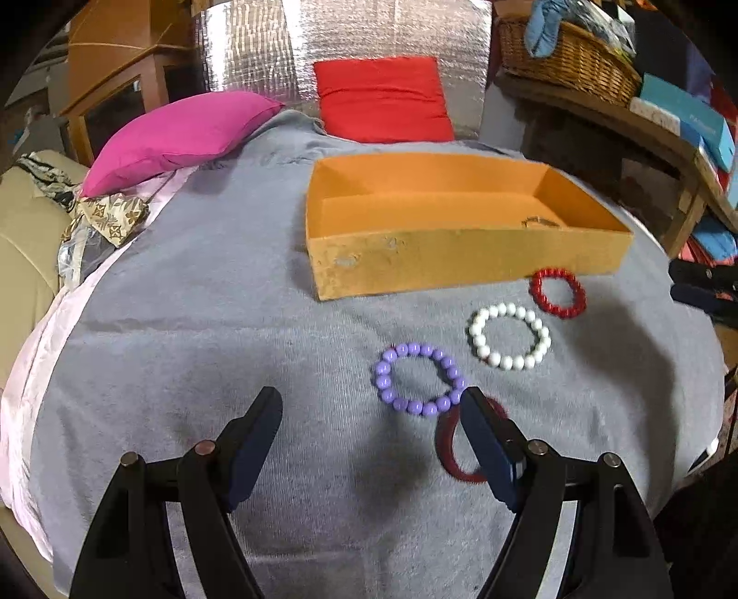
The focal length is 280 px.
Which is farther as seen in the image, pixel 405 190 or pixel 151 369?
pixel 405 190

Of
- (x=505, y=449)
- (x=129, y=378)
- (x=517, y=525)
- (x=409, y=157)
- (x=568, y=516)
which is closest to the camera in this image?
(x=517, y=525)

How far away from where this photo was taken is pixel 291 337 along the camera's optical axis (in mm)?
209

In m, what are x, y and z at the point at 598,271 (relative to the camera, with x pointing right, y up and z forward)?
(0.269, 0.054, 0.248)

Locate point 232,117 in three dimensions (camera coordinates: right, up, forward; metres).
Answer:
(-0.241, 0.353, 0.365)

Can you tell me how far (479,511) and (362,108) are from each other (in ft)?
2.953

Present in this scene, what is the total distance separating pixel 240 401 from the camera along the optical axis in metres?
0.172

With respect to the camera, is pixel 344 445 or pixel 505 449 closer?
pixel 505 449

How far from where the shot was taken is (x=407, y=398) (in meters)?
0.172

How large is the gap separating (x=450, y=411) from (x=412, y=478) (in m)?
0.049

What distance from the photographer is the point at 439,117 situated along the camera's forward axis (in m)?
0.686

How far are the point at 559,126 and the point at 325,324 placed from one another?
4.226 feet

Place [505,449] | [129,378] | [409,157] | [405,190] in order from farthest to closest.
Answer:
[405,190], [409,157], [129,378], [505,449]

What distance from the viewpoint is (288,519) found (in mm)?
125

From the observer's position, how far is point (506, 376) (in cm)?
17.9

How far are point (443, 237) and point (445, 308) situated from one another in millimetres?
57

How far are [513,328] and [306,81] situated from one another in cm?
98.1

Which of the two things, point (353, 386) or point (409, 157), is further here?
point (409, 157)

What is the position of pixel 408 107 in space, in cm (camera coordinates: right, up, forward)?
(11.8, 62.2, 66.7)

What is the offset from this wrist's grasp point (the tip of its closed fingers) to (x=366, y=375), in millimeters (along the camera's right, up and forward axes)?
(-1, -5, 56)

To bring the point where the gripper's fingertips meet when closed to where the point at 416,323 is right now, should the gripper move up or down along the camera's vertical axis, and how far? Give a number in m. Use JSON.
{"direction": "up", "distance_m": 0.029}

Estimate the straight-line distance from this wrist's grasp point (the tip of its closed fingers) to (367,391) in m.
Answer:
0.049

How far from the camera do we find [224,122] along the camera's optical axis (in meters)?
0.343

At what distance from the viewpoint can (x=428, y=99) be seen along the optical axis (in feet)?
2.194

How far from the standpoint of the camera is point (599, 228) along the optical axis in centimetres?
27.0

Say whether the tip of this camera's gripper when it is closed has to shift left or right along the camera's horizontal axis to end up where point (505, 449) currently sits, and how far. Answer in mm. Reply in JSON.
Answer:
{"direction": "right", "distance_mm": 41}

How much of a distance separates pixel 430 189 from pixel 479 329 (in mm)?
254
